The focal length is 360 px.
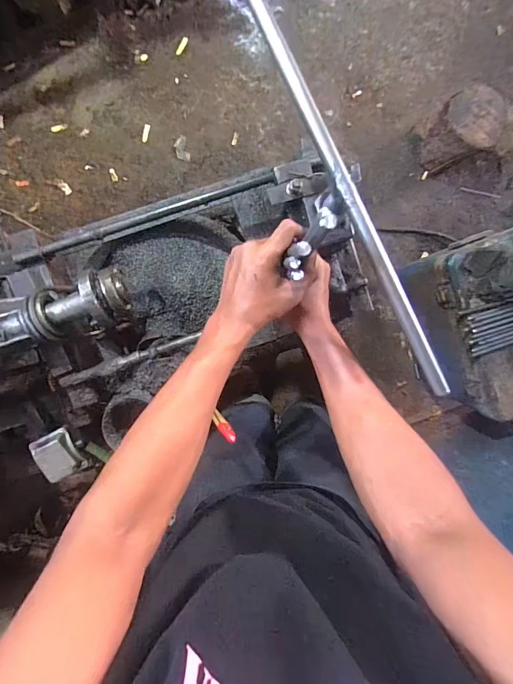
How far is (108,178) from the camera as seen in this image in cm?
122.1

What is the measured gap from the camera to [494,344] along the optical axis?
1000 millimetres

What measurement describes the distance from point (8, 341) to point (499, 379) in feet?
3.81

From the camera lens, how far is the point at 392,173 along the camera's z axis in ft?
4.38

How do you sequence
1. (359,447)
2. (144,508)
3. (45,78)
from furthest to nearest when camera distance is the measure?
(45,78)
(359,447)
(144,508)

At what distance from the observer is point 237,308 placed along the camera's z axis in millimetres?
388

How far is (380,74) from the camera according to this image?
127.5cm

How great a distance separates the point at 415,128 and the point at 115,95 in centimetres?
103.6

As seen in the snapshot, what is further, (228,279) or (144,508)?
(228,279)

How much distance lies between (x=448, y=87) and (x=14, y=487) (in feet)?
7.26

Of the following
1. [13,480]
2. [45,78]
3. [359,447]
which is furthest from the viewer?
[13,480]

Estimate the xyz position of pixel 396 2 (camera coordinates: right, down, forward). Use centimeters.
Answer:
(49.3, -119.6, 126.3)

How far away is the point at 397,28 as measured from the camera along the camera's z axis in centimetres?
127.4

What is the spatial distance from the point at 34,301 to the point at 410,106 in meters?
1.43

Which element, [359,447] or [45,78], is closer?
[359,447]

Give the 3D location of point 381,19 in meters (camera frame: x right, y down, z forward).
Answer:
(0.439, -1.135, 1.262)

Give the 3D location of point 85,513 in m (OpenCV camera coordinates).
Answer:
(-0.136, 0.137, 0.286)

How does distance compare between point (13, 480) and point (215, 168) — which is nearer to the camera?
point (215, 168)

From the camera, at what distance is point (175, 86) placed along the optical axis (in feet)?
4.01

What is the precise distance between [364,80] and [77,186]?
3.530 feet

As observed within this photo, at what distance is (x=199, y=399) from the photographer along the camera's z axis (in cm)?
35.4

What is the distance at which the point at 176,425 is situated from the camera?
0.34m

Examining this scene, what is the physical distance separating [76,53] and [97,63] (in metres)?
0.07
